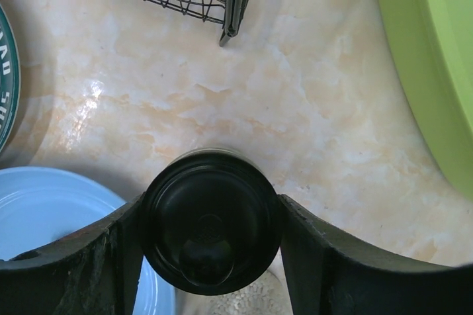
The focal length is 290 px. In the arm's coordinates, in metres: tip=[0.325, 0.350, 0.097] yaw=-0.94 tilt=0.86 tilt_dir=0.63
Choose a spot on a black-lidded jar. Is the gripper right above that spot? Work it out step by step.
Black-lidded jar: at (213, 220)
Going straight down, the gripper lands at: (212, 200)
Offset right in the image ≈ 0.001 m
Offset up in the image ≈ -0.002 m
Image right, in the arm's axes = (cos(yaw), sin(yaw)) = (cos(-0.94), sin(-0.94)) = (0.590, -0.808)
Image up, in the arm's axes = (-sin(yaw), cos(yaw)) = (0.808, 0.590)
Move = offset right · image right + offset up · image up = 0.001 · (0.590, -0.808) + (-0.002) · (0.808, 0.590) = (-0.001, -0.002) m
Target = tip + move = (0.325, 0.350) + (-0.001, -0.002) = (0.324, 0.348) m
Length of the move = √((-0.001)² + (-0.002)²) = 0.002 m
Lined up (within 0.02 m)? 0.002 < 0.02, so yes
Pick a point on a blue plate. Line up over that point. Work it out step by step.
Blue plate: at (20, 206)
Going straight down, the gripper lands at: (212, 200)
Offset right in the image ≈ -0.148 m
Offset up in the image ≈ -0.017 m
Image right, in the arm's axes = (cos(yaw), sin(yaw)) = (cos(-0.94), sin(-0.94)) = (0.590, -0.808)
Image up, in the arm's axes = (-sin(yaw), cos(yaw)) = (0.808, 0.590)
Move = offset right · image right + offset up · image up = -0.148 · (0.590, -0.808) + (-0.017) · (0.808, 0.590) = (-0.101, 0.110) m
Target = tip + move = (0.325, 0.350) + (-0.101, 0.110) = (0.224, 0.460) m
Length of the move = √((-0.101)² + 0.110²) = 0.149 m
Lined up before moving (within 0.02 m)? 0.149 ≥ 0.02, so no
